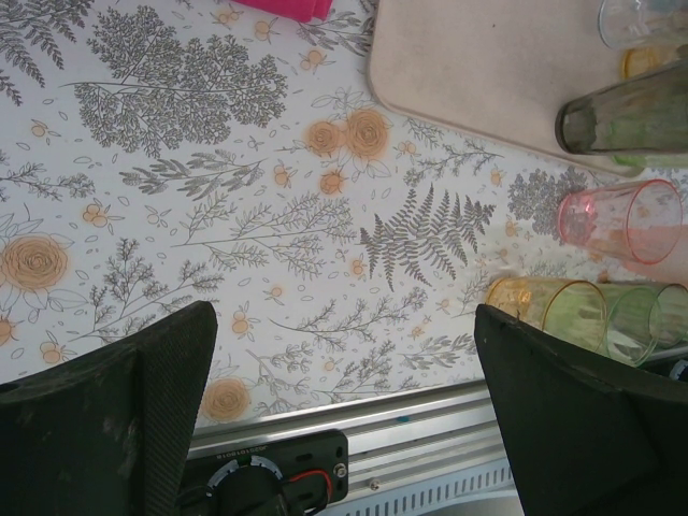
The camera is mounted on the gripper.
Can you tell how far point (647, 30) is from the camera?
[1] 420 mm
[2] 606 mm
1
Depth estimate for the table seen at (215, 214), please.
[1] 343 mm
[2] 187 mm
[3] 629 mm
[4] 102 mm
1
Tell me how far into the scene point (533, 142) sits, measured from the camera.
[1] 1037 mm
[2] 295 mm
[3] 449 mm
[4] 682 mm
3
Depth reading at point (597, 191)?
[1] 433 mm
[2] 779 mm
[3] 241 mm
1
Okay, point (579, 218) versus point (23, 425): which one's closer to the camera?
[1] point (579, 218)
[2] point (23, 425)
2
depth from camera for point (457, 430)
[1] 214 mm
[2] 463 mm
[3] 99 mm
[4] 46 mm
2
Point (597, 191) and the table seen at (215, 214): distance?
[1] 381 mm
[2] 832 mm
1
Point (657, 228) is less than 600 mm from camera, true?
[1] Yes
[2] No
1
